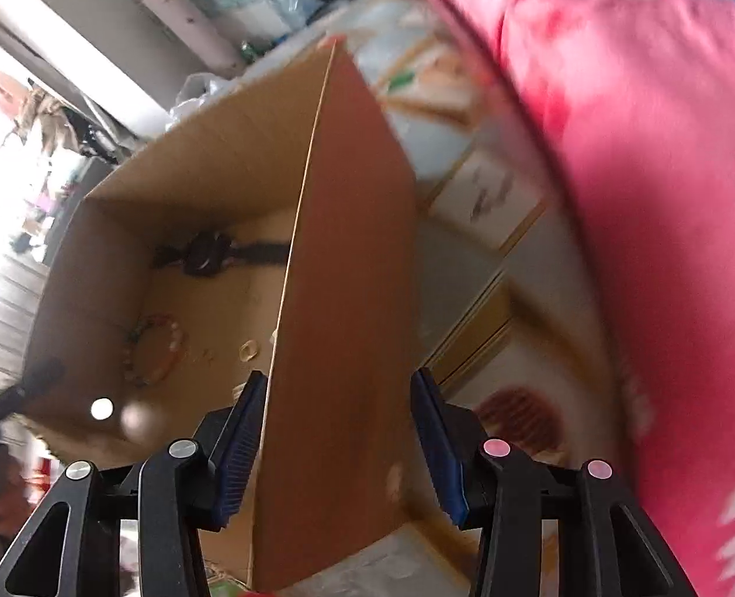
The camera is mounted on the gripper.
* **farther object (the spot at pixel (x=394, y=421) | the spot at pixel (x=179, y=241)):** The spot at pixel (x=179, y=241).
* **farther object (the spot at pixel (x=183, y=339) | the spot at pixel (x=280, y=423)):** The spot at pixel (x=183, y=339).
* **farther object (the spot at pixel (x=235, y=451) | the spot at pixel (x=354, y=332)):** The spot at pixel (x=354, y=332).
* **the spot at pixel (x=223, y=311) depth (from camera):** 0.262 m.
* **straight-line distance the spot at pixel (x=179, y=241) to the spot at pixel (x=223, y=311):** 0.121 m.
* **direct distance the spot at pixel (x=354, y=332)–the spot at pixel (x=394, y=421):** 0.052 m.
